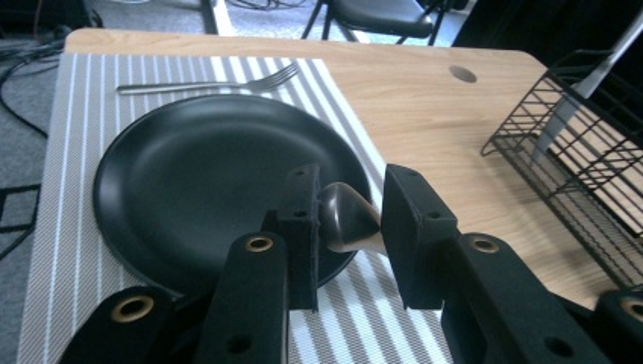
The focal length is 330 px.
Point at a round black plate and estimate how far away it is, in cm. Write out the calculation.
Pixel: (190, 175)
Edges: (106, 240), (318, 121)
Size in pixels = √((318 - 106)² + (240 - 121)²) = 243 px
Physical size ≈ 20.6 cm
Distance from the camera = focal length · physical size / size in pixels = 330 · 20.6 / 243 = 28.0 cm
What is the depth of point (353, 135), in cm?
37.7
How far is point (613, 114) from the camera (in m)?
1.23
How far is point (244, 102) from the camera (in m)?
0.32
